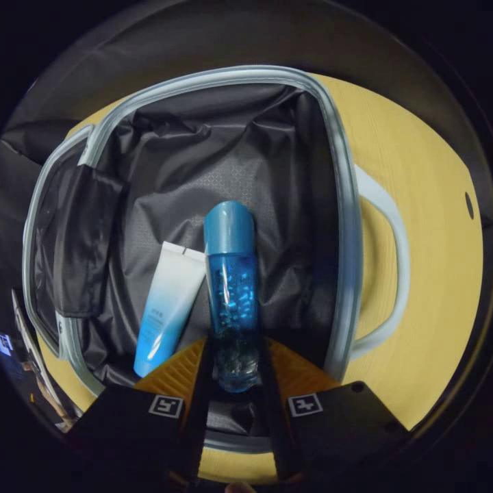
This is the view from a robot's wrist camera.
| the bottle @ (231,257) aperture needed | 3 cm |
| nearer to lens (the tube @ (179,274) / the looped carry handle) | The looped carry handle |
